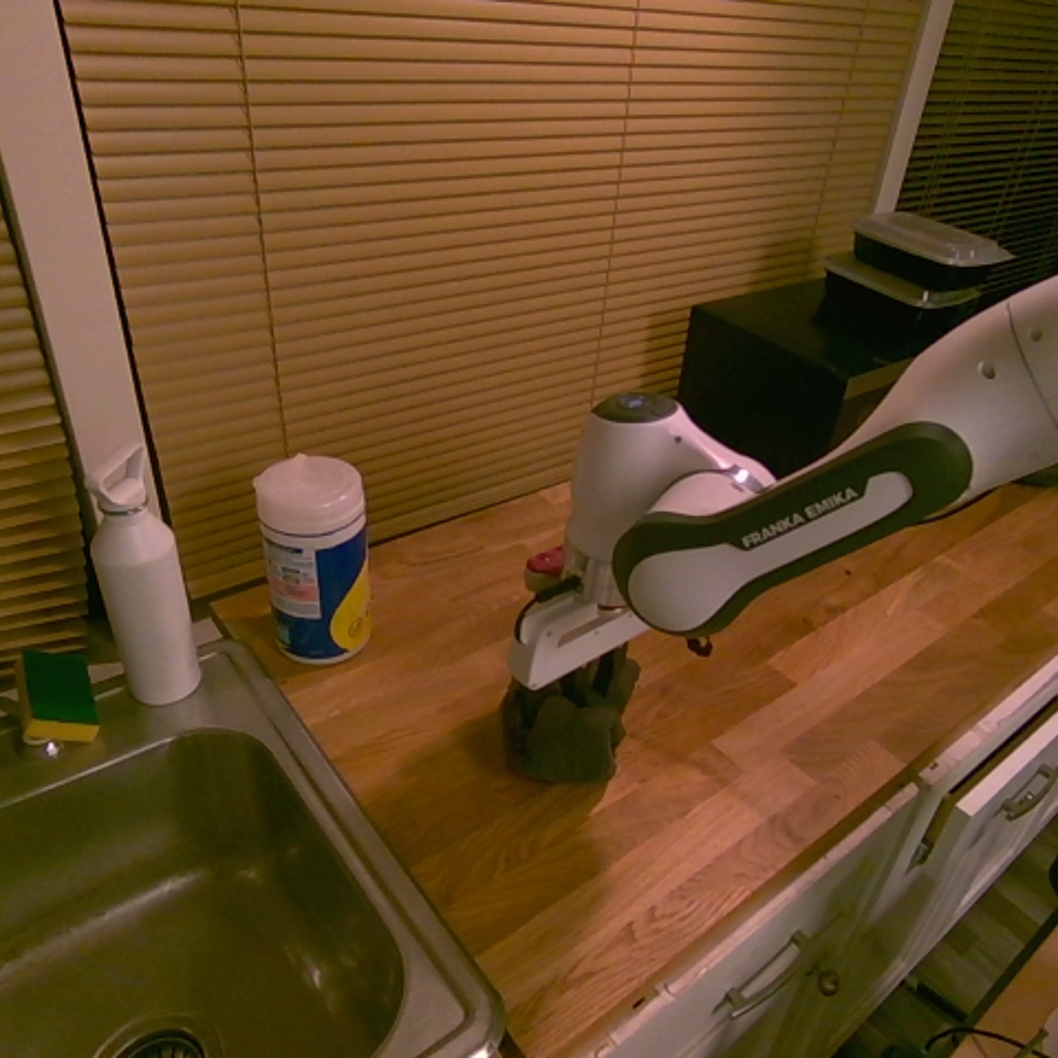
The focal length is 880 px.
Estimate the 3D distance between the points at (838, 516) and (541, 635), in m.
0.287
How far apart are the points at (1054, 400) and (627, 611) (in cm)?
40.9
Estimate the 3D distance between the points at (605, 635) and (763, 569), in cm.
25.0
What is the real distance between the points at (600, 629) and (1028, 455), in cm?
38.9
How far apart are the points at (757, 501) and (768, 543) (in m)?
0.029
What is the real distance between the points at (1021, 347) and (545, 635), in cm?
41.9
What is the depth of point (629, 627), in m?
0.839
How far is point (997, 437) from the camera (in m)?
0.536
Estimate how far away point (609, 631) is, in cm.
81.9
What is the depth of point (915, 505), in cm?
54.9
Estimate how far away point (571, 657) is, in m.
0.798
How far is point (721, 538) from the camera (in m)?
0.598
